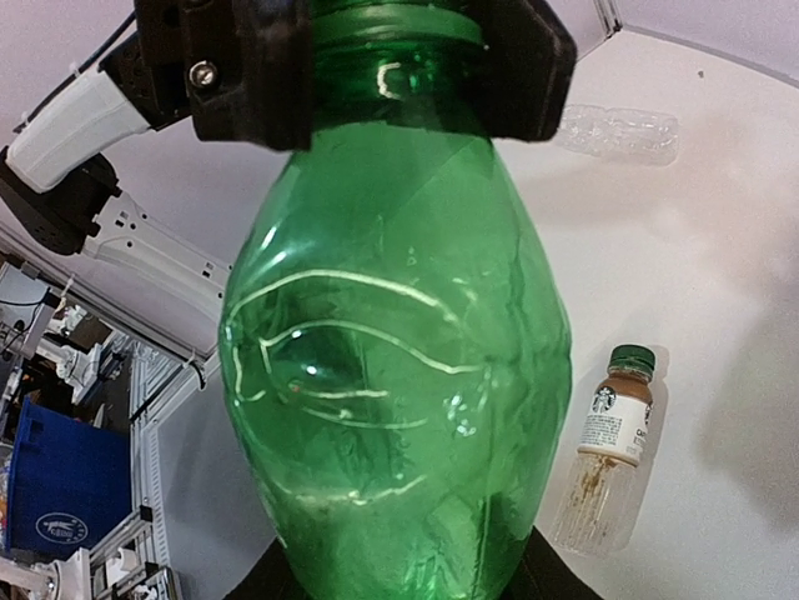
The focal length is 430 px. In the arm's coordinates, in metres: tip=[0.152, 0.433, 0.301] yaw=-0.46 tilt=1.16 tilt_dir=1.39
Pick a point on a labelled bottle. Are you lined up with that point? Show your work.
Labelled bottle: at (592, 513)
Spot straight below the gripper: (582, 539)
Gap right in the image ≈ 0.010 m
Gap up in the image ≈ 0.018 m
Image right, in the arm's axes = (cos(yaw), sin(yaw)) = (cos(-0.46), sin(-0.46)) = (0.896, -0.444)
Image up, in the arm's axes = (-sin(yaw), cos(yaw)) = (0.444, 0.896)
Move = gap right · image right + gap up · image up = 0.010 · (0.896, -0.444) + 0.018 · (0.444, 0.896) = (0.017, 0.012) m
New position = tip + move = (0.152, 0.433) + (0.017, 0.012) = (0.169, 0.445) m
Distance to move = √(0.017² + 0.012²) = 0.021 m
Lined up (within 0.02 m)? 0.021 ≥ 0.02, so no
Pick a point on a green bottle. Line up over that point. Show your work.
Green bottle: at (395, 343)
Spot straight below the gripper: (582, 539)
Gap right in the image ≈ 0.034 m (measured parallel to the ground, though from here the point appears left of the landing spot)
Gap up in the image ≈ 0.010 m
Image right, in the arm's axes = (cos(yaw), sin(yaw)) = (cos(-0.46), sin(-0.46)) = (0.896, -0.444)
Image up, in the arm's axes = (-sin(yaw), cos(yaw)) = (0.444, 0.896)
Move = gap right · image right + gap up · image up = 0.034 · (0.896, -0.444) + 0.010 · (0.444, 0.896) = (0.035, -0.006) m
New position = tip + move = (0.152, 0.433) + (0.035, -0.006) = (0.187, 0.427) m
Distance to move = √(0.035² + (-0.006)²) = 0.036 m
Lined up before the move (within 0.02 m)? 0.036 ≥ 0.02, so no
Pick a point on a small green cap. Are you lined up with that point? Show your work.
Small green cap: at (633, 356)
Spot straight below the gripper: (582, 539)
Gap right in the image ≈ 0.068 m
Gap up in the image ≈ 0.134 m
Image right, in the arm's axes = (cos(yaw), sin(yaw)) = (cos(-0.46), sin(-0.46)) = (0.896, -0.444)
Image up, in the arm's axes = (-sin(yaw), cos(yaw)) = (0.444, 0.896)
Move = gap right · image right + gap up · image up = 0.068 · (0.896, -0.444) + 0.134 · (0.444, 0.896) = (0.120, 0.090) m
New position = tip + move = (0.152, 0.433) + (0.120, 0.090) = (0.272, 0.523) m
Distance to move = √(0.120² + 0.090²) = 0.150 m
Lined up (within 0.02 m)? 0.150 ≥ 0.02, so no
